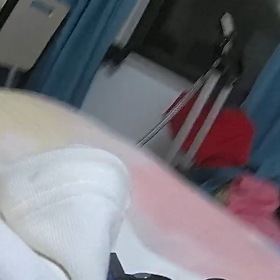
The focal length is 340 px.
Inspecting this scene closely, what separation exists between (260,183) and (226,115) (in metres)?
0.357

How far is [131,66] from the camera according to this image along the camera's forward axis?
1.934 m

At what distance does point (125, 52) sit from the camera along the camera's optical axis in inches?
75.84

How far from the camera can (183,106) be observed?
1.355 m

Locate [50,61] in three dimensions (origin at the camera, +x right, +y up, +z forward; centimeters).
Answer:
(-52.6, 48.8, 195.2)

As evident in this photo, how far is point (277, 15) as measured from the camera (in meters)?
1.764

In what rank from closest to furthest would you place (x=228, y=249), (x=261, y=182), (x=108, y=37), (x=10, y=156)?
(x=10, y=156), (x=228, y=249), (x=261, y=182), (x=108, y=37)

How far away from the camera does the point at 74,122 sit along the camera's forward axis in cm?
63.9

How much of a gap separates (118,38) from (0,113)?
1.561m

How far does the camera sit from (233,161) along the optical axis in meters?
1.395

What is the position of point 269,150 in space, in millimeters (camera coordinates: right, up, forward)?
(671, -35, 1644)

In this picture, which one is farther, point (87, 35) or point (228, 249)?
point (87, 35)

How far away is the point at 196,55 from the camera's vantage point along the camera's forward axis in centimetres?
191.8

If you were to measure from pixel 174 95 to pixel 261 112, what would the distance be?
0.489 metres

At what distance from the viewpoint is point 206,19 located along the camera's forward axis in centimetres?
190.9

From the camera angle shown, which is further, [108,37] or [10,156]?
[108,37]

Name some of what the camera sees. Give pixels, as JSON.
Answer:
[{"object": "trousers", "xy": [34, 212]}]

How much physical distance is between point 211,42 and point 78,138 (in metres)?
1.540
